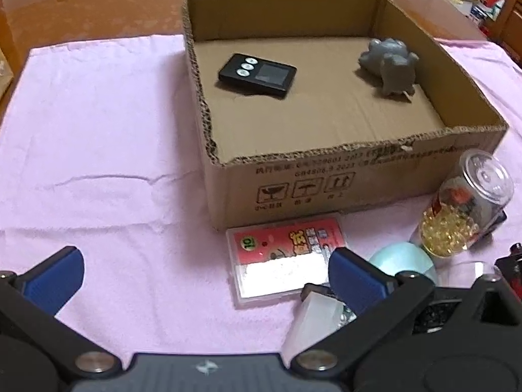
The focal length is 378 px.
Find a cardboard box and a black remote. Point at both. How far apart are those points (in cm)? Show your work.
Cardboard box: pixel (363, 170), depth: about 23.6 cm
Black remote: pixel (257, 75), depth: about 34.8 cm
Gap in the image plane: about 10.3 cm
Depth gap = 34.8 - 23.6 = 11.2 cm
Distance = sqrt(gap in the image plane^2 + depth gap^2) = sqrt(10.3^2 + 11.2^2) = 15.2 cm
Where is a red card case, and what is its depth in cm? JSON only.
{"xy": [284, 259], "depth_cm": 24.2}
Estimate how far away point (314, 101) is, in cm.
33.8
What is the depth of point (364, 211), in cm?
27.6
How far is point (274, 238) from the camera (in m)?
0.25
